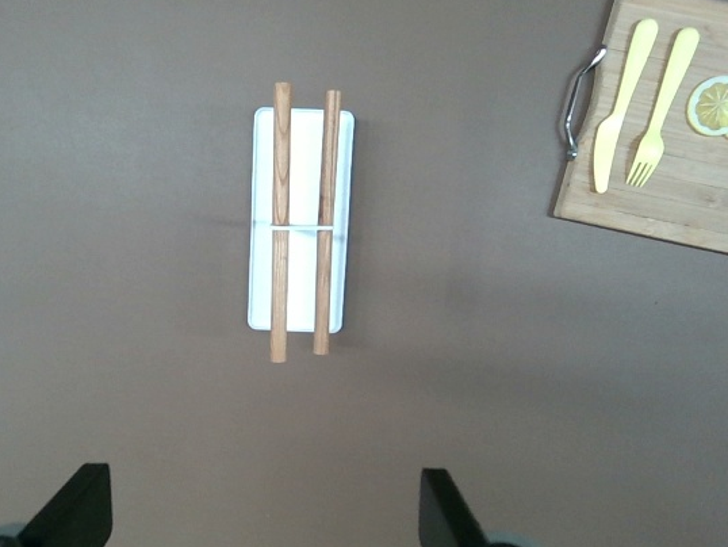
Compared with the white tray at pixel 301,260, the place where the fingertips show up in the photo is lower.
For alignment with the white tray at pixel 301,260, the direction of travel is right.
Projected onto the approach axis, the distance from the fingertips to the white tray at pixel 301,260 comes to 37.8 cm.
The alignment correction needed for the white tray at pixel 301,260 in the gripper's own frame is 1.1 cm to the right and 6.9 cm up.
